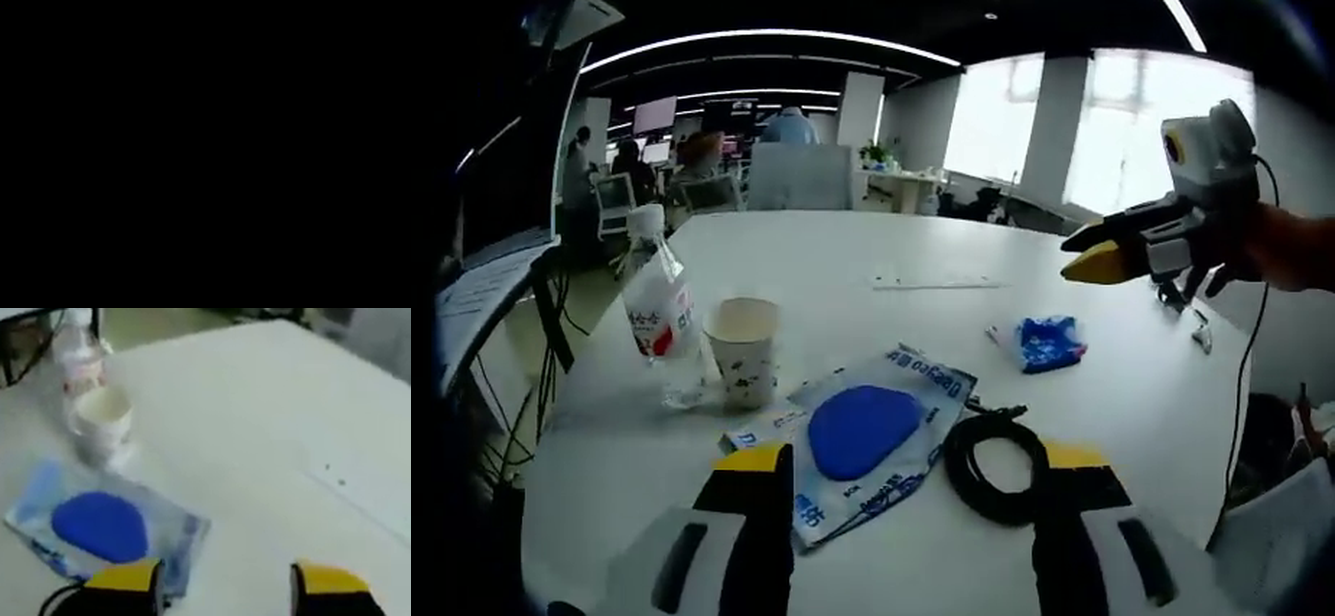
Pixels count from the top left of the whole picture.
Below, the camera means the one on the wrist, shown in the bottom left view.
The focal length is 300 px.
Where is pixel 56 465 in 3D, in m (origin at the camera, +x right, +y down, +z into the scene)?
(-0.182, 0.007, 0.340)

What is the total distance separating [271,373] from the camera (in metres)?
0.62

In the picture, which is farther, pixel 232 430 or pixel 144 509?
pixel 232 430

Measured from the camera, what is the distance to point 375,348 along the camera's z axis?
3.127 ft

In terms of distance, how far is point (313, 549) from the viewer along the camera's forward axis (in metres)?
0.33

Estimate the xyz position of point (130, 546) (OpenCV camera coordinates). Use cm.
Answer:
(-7.4, 8.5, 28.9)

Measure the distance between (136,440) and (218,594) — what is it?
238 mm

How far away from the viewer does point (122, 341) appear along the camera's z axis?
2.33 m

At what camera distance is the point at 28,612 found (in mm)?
226

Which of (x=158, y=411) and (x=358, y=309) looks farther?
(x=358, y=309)

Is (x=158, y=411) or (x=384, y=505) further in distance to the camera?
(x=158, y=411)

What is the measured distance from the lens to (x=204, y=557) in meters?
0.30

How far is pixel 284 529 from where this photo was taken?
1.122ft

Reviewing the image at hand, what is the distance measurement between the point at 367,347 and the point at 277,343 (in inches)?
18.60

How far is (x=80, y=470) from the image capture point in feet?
1.19

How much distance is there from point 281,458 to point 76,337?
322mm

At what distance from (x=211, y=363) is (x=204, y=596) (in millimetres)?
485
